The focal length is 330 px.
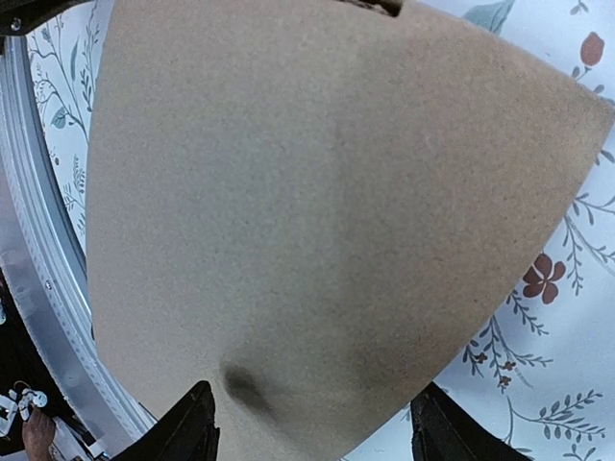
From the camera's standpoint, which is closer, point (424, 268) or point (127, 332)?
point (424, 268)

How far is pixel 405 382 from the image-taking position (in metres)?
0.066

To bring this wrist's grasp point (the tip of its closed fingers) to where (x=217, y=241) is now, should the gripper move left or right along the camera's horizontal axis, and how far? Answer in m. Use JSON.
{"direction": "left", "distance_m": 0.024}

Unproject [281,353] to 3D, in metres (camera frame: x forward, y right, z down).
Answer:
(0.080, -0.007, 0.032)

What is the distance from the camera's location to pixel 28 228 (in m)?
0.263

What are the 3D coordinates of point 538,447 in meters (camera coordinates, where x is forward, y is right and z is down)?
(0.084, 0.087, 0.083)

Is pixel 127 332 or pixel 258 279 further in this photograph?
pixel 127 332

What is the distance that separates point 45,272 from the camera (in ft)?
0.855

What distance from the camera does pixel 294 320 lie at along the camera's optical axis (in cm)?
7.5

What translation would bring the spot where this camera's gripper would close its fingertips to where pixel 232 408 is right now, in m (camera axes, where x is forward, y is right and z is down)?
(0.007, -0.028, 0.010)

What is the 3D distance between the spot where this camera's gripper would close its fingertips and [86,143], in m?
0.179

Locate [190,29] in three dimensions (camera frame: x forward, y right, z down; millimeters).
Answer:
(65, -28, -48)

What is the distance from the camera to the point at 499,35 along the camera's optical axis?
0.062 metres

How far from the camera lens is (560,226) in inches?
2.69

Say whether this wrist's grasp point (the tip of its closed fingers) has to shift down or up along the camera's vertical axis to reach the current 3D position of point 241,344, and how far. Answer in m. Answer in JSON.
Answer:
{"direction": "up", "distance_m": 0.020}

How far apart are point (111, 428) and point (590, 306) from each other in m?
0.522

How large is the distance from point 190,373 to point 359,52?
11.2 cm

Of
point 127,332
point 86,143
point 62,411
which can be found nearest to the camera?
point 127,332

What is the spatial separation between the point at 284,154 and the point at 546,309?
0.083m

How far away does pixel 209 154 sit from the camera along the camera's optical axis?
7.3 centimetres

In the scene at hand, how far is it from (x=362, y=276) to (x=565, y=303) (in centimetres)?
6.4

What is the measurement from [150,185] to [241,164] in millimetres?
36

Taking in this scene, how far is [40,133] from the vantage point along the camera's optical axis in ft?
0.707

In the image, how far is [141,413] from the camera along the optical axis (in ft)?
0.798

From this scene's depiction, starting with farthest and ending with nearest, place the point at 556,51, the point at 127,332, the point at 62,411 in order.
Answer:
the point at 62,411 → the point at 127,332 → the point at 556,51

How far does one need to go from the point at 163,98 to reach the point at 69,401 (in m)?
0.748

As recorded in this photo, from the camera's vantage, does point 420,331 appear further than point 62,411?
No
